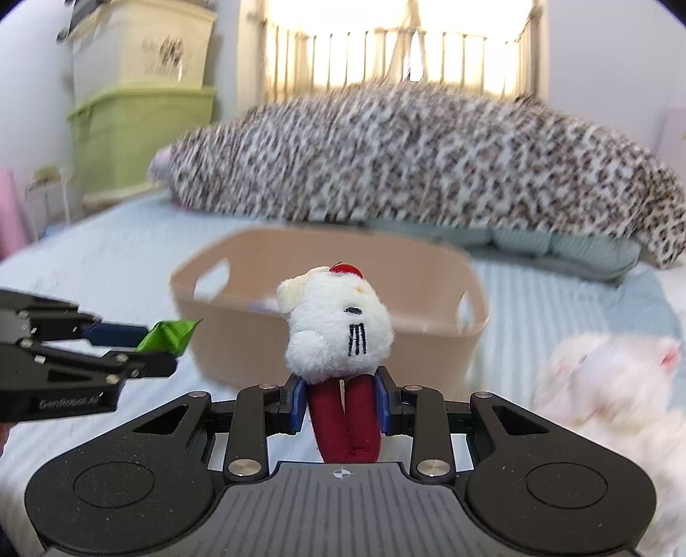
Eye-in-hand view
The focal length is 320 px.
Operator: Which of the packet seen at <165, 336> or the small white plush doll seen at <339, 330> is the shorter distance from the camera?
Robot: small white plush doll
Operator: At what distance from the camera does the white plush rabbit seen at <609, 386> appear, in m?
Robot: 0.156
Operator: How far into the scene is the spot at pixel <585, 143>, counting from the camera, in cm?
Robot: 44.7
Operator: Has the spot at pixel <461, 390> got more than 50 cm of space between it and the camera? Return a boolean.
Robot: False
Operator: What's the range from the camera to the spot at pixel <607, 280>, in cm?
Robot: 54.7
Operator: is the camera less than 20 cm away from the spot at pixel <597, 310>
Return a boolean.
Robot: False
